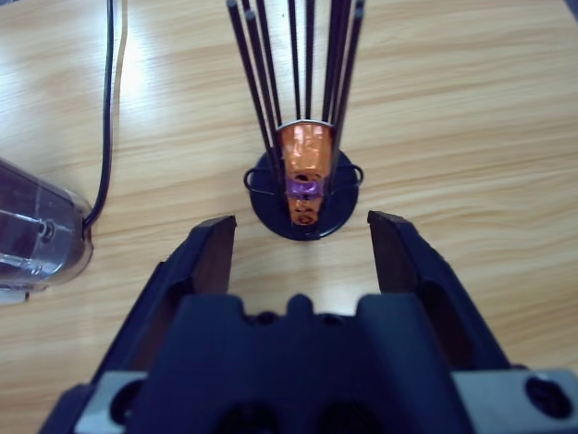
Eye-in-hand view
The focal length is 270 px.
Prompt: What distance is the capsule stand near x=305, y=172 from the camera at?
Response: About 14.8cm.

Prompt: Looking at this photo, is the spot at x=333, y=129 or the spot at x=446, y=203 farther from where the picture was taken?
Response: The spot at x=446, y=203.

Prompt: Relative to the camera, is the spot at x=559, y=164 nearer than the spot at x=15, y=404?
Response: No.

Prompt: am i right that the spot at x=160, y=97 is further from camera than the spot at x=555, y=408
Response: Yes.

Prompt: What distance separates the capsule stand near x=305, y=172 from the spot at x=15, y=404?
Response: About 33.7cm.

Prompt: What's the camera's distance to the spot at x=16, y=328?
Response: About 25.6cm.

